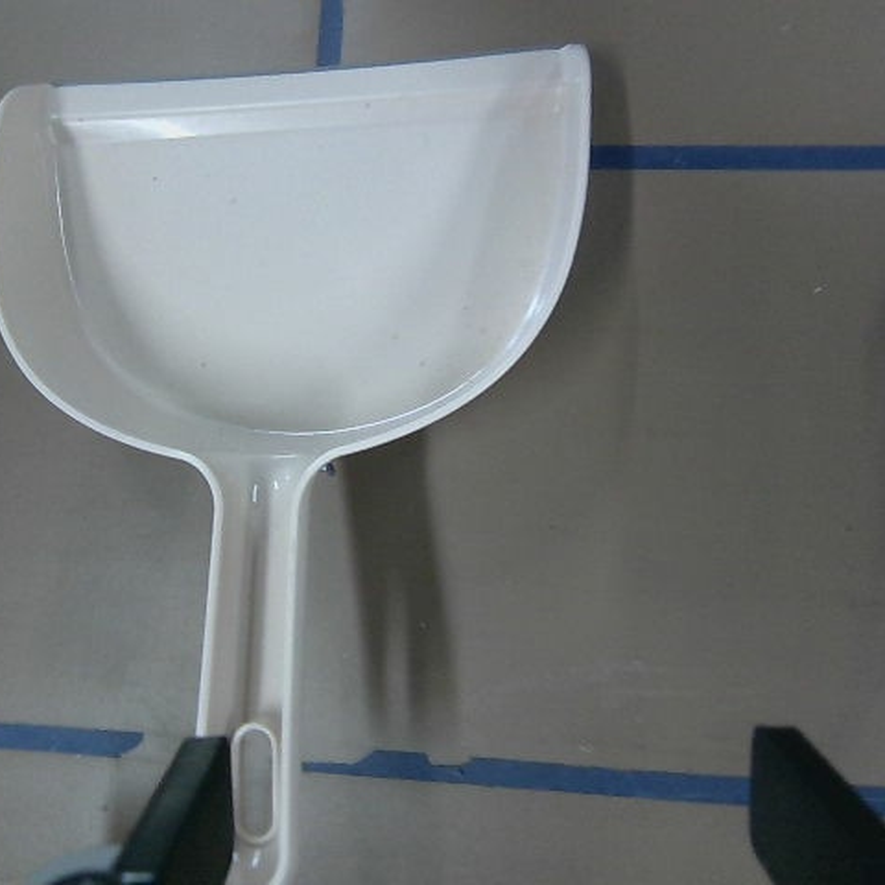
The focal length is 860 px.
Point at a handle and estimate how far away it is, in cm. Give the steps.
Pixel: (251, 618)
Edges: (201, 669), (295, 672)
Span in the image = √((295 − 201)² + (672 − 669)²) = 94 px
Real span ≈ 2.8 cm
Depth = focal length × real span ÷ span in the image = 860 × 2.8 ÷ 94 = 25.6 cm
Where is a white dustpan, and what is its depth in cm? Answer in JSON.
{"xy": [255, 275], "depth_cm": 32.4}
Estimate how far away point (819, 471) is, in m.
0.296
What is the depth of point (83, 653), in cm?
31.6
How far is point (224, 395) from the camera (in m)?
0.318
